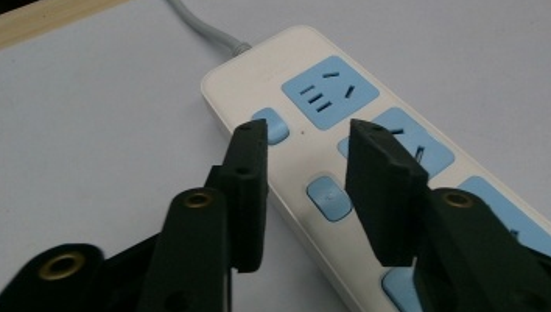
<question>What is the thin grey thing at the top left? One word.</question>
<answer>Cable</answer>
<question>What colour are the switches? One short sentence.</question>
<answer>The switches are blue.</answer>
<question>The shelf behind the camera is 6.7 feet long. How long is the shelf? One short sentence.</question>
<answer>The shelf is 6.7 feet long.</answer>
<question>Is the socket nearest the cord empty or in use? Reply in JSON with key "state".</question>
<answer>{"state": "empty"}</answer>
<question>Need the closer of the blue button at (329, 195) and the strip at (329, 99) to the camera.</question>
<answer>The blue button.</answer>
